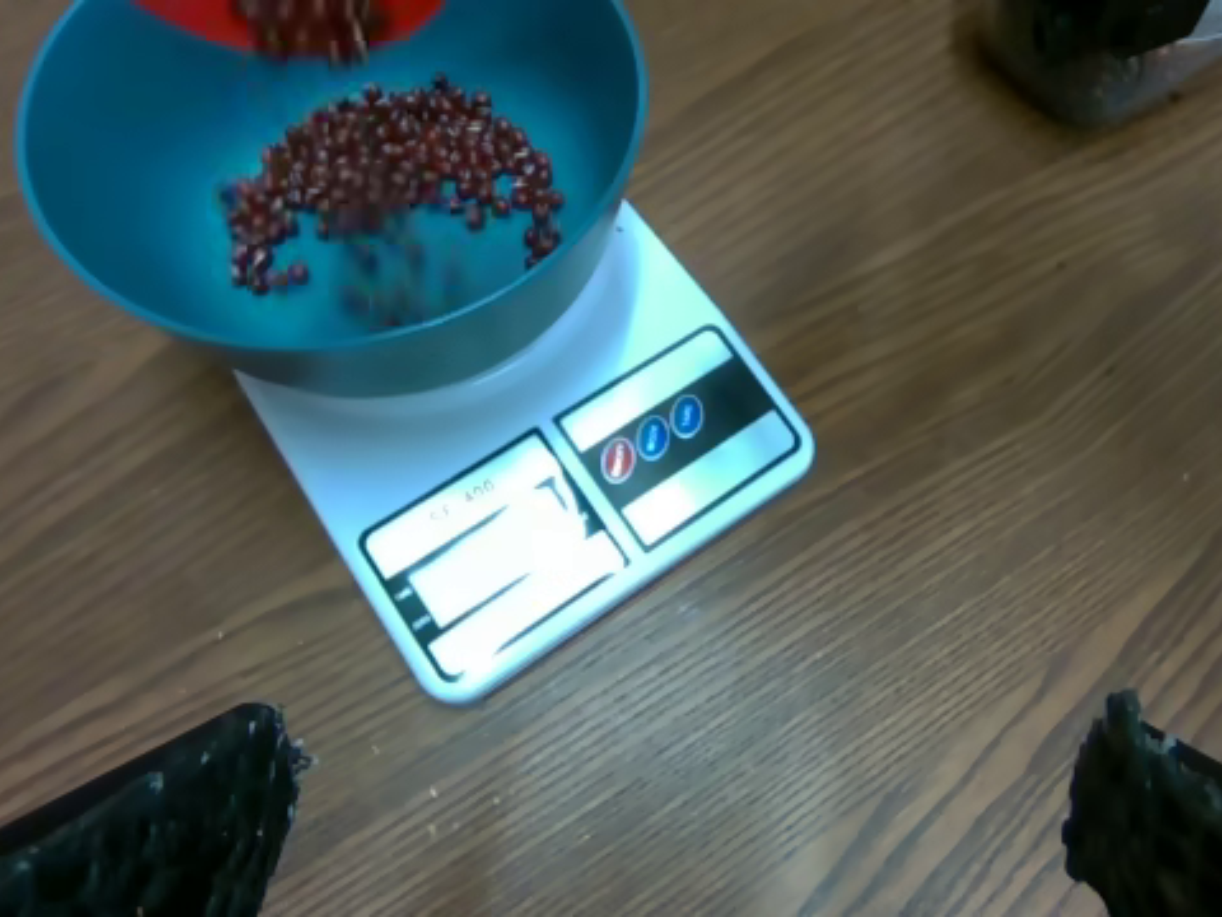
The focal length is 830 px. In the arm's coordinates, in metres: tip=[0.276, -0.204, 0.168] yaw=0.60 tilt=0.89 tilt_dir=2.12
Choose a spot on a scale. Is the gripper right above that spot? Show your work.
Scale: at (607, 510)
Where the gripper would land: (659, 807)
Offset right in the image ≈ -0.020 m
Offset up in the image ≈ 0.090 m
Image right, in the arm's axes = (cos(yaw), sin(yaw)) = (cos(0.60), sin(0.60)) = (0.825, 0.565)
Image up, in the arm's axes = (-sin(yaw), cos(yaw)) = (-0.565, 0.825)
Move = offset right × image right + offset up × image up = -0.020 × (0.825, 0.565) + 0.090 × (-0.565, 0.825) = (-0.067, 0.063) m
Goal = tip + move = (0.276, -0.204) + (-0.067, 0.063) = (0.209, -0.141) m
Length of the move = √((-0.067)² + 0.063²) = 0.092 m
Lined up (within 0.02 m)? 0.092 ≥ 0.02, so no
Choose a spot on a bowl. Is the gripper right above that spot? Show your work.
Bowl: at (98, 217)
Where the gripper would land: (659, 807)
Offset right in the image ≈ -0.161 m
Offset up in the image ≈ 0.147 m
Image right, in the arm's axes = (cos(yaw), sin(yaw)) = (cos(0.60), sin(0.60)) = (0.825, 0.565)
Image up, in the arm's axes = (-sin(yaw), cos(yaw)) = (-0.565, 0.825)
Move = offset right × image right + offset up × image up = -0.161 × (0.825, 0.565) + 0.147 × (-0.565, 0.825) = (-0.216, 0.030) m
Goal = tip + move = (0.276, -0.204) + (-0.216, 0.030) = (0.060, -0.174) m
Length of the move = √((-0.216)² + 0.030²) = 0.218 m
Lined up (within 0.02 m)? 0.218 ≥ 0.02, so no
